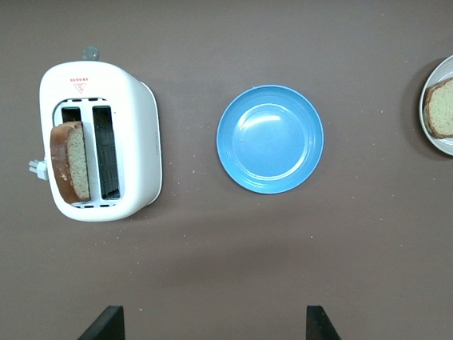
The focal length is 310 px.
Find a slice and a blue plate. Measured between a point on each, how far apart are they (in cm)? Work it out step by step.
Slice: pixel (67, 136), depth ≈ 37.7 cm
Blue plate: pixel (269, 131), depth ≈ 58.6 cm
Gap across the image ≈ 27.4 cm
Depth gap = 58.6 - 37.7 = 20.9 cm
Straight-line distance = √(gap across the image² + depth gap²) = √(27.4² + 20.9²) = 34.5 cm
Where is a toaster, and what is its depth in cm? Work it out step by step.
Position in the image: (95, 94)
Opposite edges: (95, 62), (95, 221)
Span in pixels = 221 - 62 = 159 px
Actual span ≈ 21.8 cm
Depth = focal length × actual span / span in pixels = 310 × 21.8 / 159 = 42.5 cm
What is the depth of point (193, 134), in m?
0.59
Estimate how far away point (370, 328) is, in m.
0.67
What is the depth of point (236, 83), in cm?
57.7
